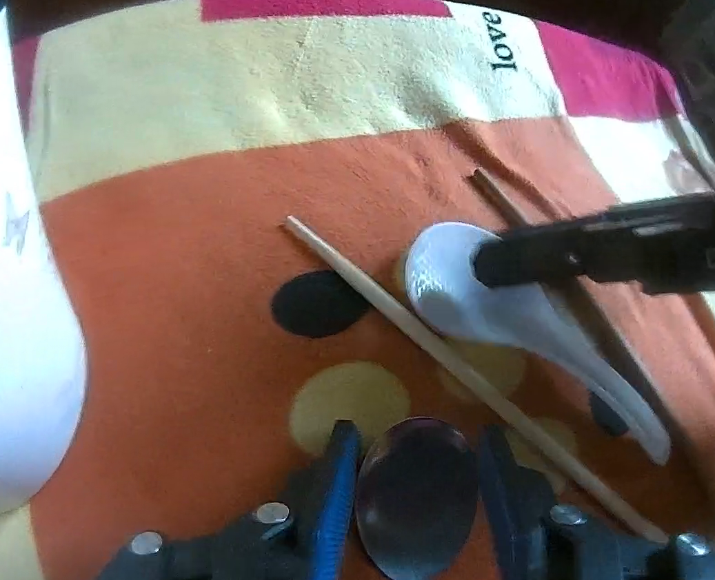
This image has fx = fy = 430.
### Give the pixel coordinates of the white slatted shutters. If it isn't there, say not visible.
not visible

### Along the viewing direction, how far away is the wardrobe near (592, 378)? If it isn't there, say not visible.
not visible

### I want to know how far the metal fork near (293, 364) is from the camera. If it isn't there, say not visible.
not visible

